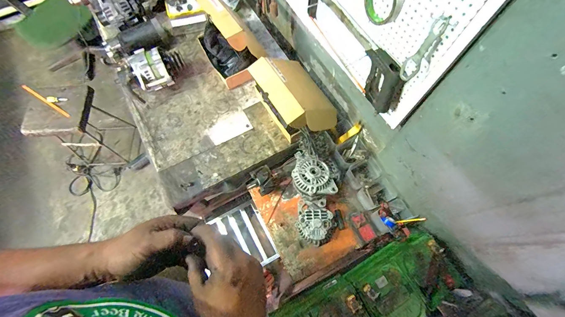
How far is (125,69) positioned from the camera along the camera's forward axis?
1.009m

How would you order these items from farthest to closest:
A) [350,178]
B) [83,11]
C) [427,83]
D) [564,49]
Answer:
[83,11] → [350,178] → [427,83] → [564,49]

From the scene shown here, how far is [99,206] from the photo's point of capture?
1.494 meters

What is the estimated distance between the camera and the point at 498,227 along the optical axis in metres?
0.595

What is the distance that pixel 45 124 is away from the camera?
1.123m

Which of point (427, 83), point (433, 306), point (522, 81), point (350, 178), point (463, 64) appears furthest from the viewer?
point (350, 178)

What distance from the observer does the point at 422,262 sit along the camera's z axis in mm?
803

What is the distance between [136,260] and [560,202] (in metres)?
0.670

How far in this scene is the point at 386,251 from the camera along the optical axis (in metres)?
0.951

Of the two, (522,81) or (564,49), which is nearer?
(564,49)

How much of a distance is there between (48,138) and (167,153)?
3.484 feet

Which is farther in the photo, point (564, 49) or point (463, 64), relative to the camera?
point (463, 64)

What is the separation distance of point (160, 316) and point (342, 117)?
933 mm

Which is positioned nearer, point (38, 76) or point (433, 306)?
point (433, 306)

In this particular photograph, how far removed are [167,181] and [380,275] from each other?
2.578 feet

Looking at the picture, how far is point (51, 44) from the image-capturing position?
61.49 inches

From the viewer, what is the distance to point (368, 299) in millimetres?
773

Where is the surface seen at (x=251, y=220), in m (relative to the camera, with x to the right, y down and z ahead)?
(-0.174, 0.355, 1.478)

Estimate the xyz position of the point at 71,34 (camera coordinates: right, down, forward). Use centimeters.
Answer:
(-122.3, -71.9, 150.5)

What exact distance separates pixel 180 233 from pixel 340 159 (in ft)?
2.532

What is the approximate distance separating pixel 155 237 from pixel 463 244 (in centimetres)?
81.0

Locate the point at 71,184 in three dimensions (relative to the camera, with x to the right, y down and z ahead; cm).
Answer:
(-120.9, 14.6, 148.5)

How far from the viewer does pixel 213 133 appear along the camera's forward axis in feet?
3.406
